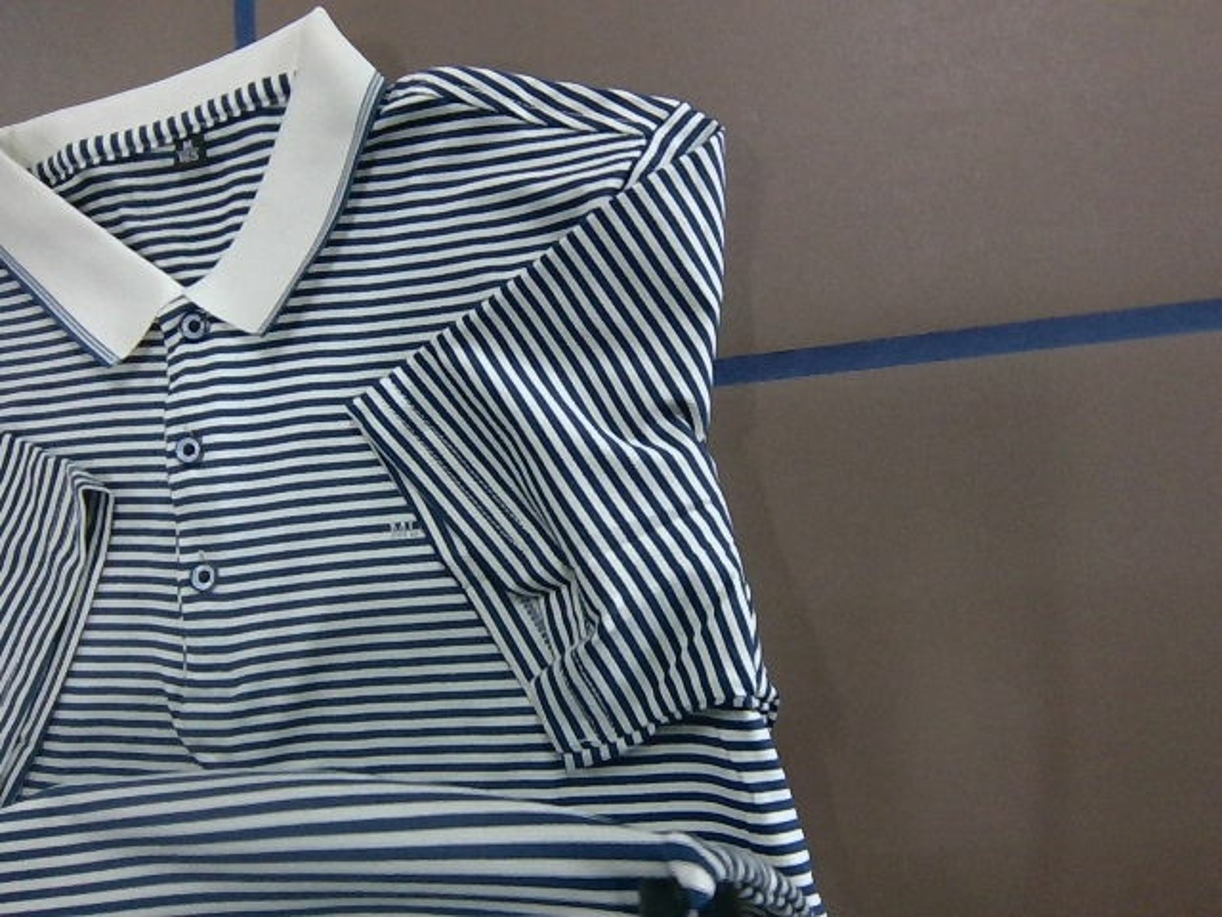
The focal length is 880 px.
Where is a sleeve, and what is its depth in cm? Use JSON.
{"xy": [545, 425], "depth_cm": 29.6}
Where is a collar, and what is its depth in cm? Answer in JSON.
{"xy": [96, 285], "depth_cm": 35.9}
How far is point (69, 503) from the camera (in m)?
0.347
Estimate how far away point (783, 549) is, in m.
0.298
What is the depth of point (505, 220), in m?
0.323
